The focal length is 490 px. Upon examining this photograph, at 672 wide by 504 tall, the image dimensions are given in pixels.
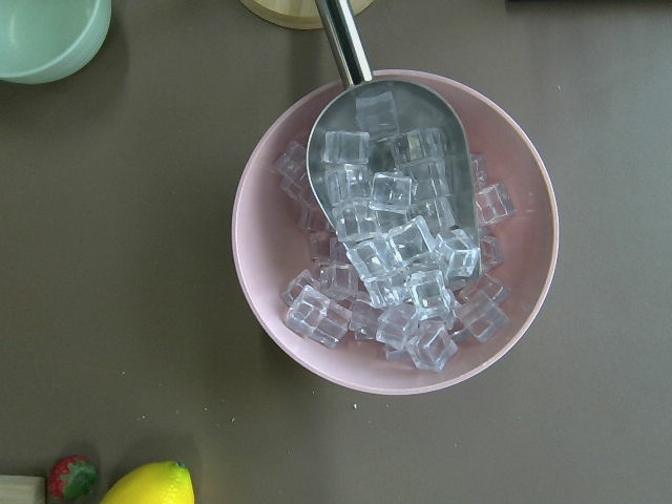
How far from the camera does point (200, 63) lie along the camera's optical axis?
0.407m

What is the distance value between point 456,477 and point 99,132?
1.327 feet

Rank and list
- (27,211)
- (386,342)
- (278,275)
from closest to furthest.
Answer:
(386,342) < (278,275) < (27,211)

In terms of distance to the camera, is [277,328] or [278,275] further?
[278,275]

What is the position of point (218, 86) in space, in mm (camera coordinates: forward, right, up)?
(405, -99, 137)

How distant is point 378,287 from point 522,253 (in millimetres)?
102

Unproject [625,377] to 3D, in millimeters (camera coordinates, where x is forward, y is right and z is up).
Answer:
(382, 227, -100)

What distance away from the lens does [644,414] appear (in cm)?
38.0

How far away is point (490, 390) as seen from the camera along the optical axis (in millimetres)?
385

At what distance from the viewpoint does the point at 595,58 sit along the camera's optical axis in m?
0.395

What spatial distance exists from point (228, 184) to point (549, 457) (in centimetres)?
33.7

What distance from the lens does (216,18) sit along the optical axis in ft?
1.339

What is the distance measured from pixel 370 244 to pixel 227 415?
0.641 ft

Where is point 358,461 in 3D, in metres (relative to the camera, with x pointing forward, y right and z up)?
(0.386, 0.017, -0.168)

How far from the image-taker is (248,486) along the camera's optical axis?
388 millimetres

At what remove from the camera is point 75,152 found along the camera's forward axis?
0.407m

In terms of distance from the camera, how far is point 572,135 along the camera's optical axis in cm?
39.2

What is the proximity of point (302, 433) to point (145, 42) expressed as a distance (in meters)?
0.349

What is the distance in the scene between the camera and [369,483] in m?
0.385

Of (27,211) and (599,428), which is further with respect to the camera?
(27,211)

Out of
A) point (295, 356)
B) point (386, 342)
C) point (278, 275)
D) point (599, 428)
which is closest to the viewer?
point (295, 356)

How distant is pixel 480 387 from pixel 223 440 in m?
0.210

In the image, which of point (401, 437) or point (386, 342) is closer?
point (386, 342)
